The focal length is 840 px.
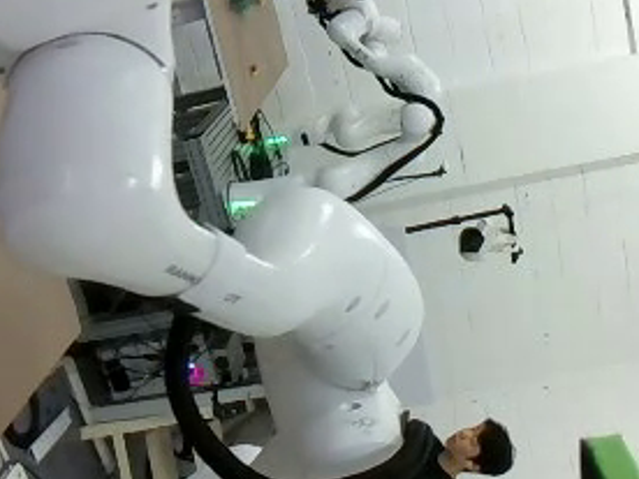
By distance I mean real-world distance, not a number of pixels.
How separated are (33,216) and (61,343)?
698 mm

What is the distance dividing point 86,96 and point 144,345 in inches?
98.09

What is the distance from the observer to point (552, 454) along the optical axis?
12.692ft

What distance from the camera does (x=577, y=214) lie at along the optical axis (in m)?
4.19

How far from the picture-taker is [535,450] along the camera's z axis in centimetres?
392.5

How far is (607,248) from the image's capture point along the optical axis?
4231 millimetres

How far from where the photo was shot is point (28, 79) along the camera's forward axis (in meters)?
0.42

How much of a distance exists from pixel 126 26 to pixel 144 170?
7.6cm

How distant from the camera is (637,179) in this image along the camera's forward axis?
408.6 centimetres

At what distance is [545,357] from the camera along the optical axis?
4499 mm

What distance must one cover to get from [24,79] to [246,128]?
6.717 feet

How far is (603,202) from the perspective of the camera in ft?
13.61

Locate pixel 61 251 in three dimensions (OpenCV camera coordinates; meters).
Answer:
(-0.135, 0.006, 0.428)

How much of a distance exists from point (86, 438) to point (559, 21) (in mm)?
2832

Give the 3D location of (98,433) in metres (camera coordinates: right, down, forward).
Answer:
(-0.767, 0.670, 2.797)

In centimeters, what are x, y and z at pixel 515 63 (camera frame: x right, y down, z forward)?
(94.9, -85.8, 396.3)

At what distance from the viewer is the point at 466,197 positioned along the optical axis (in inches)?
166.79

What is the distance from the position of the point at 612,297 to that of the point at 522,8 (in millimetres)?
1613
